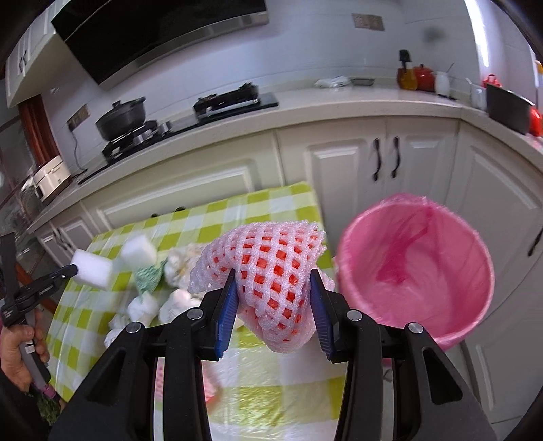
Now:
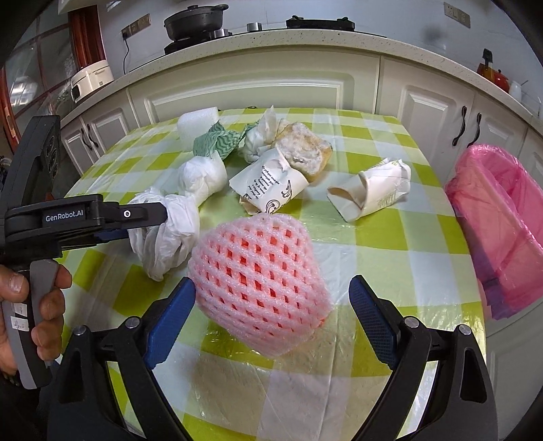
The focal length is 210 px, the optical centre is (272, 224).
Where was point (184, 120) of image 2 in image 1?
[124, 252]
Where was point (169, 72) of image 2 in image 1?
[108, 187]
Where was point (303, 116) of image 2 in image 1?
[217, 214]
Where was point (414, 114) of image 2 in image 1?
[324, 169]
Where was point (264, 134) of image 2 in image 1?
[175, 267]
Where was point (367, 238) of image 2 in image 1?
[247, 341]
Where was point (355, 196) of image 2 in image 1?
hidden
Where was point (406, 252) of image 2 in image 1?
hidden
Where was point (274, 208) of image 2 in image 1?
hidden
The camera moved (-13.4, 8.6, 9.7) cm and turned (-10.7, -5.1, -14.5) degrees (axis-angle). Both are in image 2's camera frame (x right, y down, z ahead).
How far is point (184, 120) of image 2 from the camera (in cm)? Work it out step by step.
In image 1: (124, 252)
Lens distortion: too large to triangulate
Estimated depth ~ 29.5 cm
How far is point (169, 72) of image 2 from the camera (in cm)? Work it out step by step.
In image 1: (108, 187)
Lens distortion: too large to triangulate
Estimated depth ~ 40.9 cm
